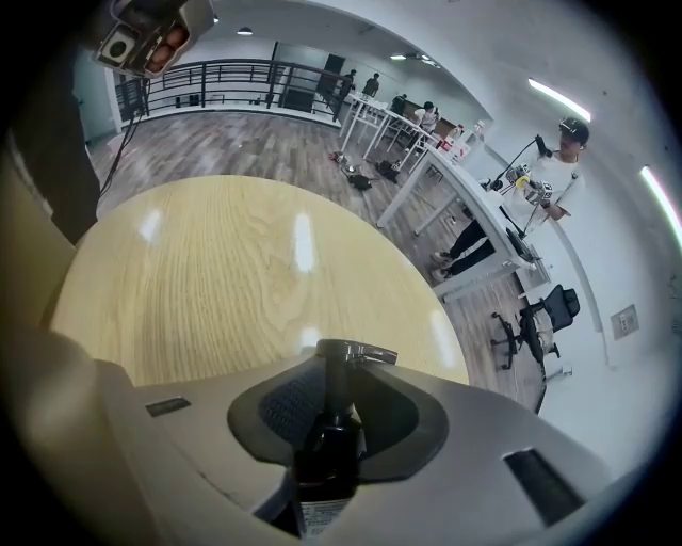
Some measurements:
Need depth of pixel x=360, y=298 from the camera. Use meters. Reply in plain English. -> From where the picture was taken, pixel x=360, y=298 is about 0.185 m away.
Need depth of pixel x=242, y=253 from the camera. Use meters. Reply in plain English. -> From where the picture was taken, pixel x=242, y=253 is about 0.161 m away.
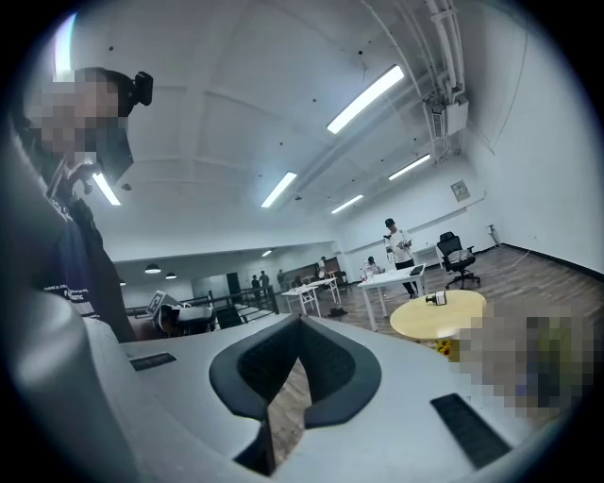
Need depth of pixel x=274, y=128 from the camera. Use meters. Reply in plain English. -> From where the picture was taken, pixel x=274, y=128 is about 2.438 m away.
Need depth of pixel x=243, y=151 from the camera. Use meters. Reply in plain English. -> From where the picture was taken, pixel x=243, y=151 is about 2.794 m away.
